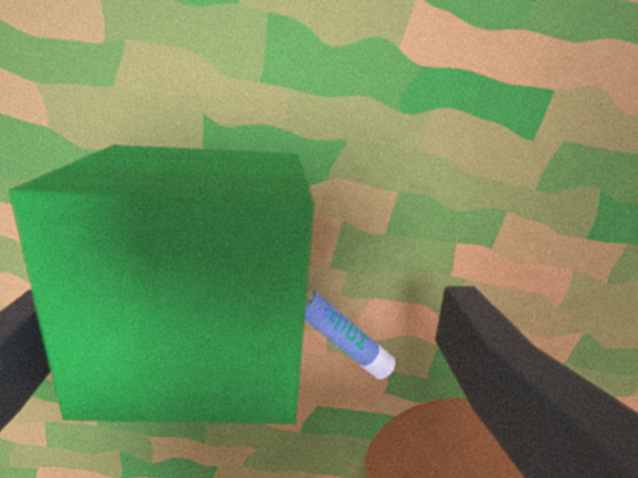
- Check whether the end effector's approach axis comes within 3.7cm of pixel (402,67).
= no
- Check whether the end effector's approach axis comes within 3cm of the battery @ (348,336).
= no
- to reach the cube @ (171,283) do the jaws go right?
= no
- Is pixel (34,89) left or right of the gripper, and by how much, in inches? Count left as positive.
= +2.5
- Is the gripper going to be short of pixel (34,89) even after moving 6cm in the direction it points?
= no
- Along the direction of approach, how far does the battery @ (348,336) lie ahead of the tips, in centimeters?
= 2.5
